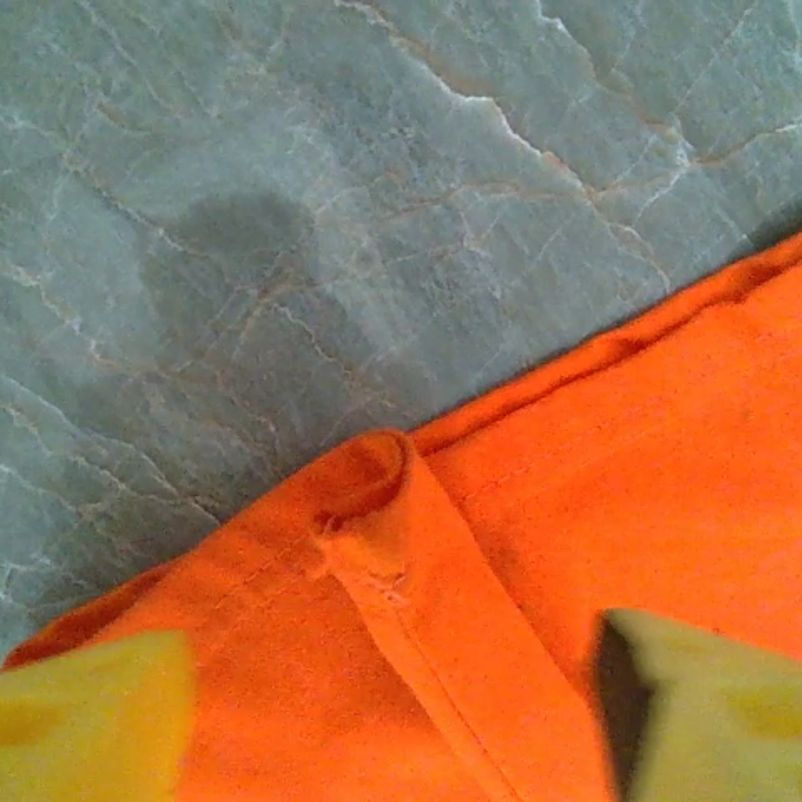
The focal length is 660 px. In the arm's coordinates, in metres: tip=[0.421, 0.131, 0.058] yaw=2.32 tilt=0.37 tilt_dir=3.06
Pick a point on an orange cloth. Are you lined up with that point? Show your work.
Orange cloth: at (712, 466)
Spot straight below the gripper: (350, 569)
Offset right in the image ≈ 0.089 m
Offset up in the image ≈ 0.006 m
Image right, in the arm's axes = (cos(yaw), sin(yaw)) = (cos(2.32), sin(2.32)) = (-0.681, 0.732)
Image up, in the arm's axes = (-sin(yaw), cos(yaw)) = (-0.732, -0.681)
Move = offset right · image right + offset up · image up = 0.089 · (-0.681, 0.732) + 0.006 · (-0.732, -0.681) = (-0.065, 0.061) m
Target = tip + move = (0.421, 0.131) + (-0.065, 0.061) = (0.356, 0.192) m
Distance to move = √((-0.065)² + 0.061²) = 0.089 m
Lined up (within 0.02 m)? 0.089 ≥ 0.02, so no
